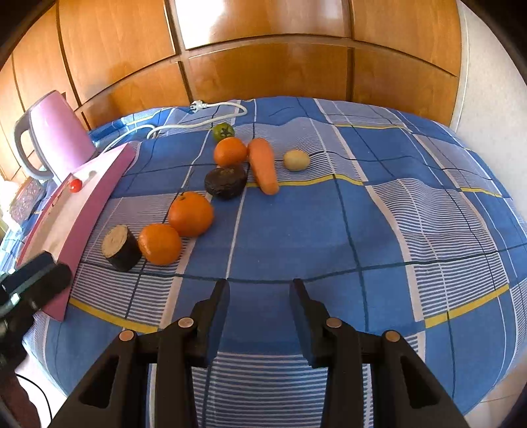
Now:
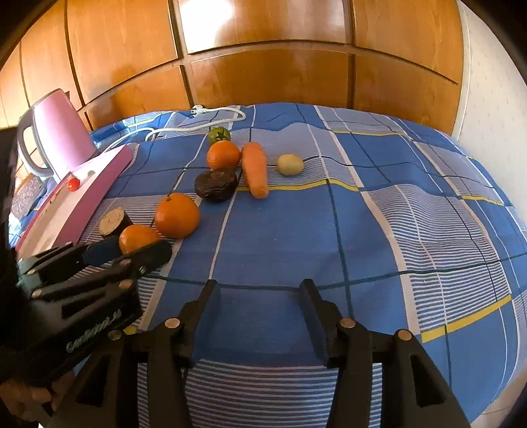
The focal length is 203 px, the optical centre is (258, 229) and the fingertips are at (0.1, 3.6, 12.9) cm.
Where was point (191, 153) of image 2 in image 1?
[195, 150]
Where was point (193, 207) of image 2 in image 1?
[207, 205]
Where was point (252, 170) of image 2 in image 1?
[260, 166]
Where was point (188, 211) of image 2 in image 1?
[203, 209]
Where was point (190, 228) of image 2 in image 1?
[205, 226]
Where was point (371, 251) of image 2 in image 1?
[378, 242]
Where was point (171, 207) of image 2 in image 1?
[186, 206]
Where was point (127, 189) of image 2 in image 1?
[133, 188]
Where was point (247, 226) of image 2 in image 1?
[260, 222]
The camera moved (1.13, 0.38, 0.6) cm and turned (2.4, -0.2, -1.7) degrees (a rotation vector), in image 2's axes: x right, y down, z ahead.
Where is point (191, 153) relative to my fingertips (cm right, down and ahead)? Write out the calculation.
Same point in image 1: (195, 150)
Lens distortion: small
Without the rotation = (195, 150) rotated by (-2.4, 0.2, 1.7) degrees = (199, 158)
Parallax in x = 199 − 191 = 8 px, too small to triangulate
Estimated depth ≈ 27.5 cm
Right of the camera ≈ -10.1 cm
Down from the camera ≈ -11.3 cm
From the fingertips = (right, down, depth) − fingertips = (-10.1, -11.3, 27.5) − (0.1, 3.6, 12.9) = (-10.2, -14.9, 14.6) cm
Between the fingers? no
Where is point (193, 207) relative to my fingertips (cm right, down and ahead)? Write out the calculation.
Same point in image 1: (207, 205)
Lens distortion: too large to triangulate
Estimated depth ≈ 15.8 cm
Right of the camera ≈ -5.3 cm
Down from the camera ≈ -1.8 cm
From the fingertips = (right, down, depth) − fingertips = (-5.3, -1.8, 15.8) − (0.1, 3.6, 12.9) = (-5.4, -5.4, 2.9) cm
Between the fingers? no
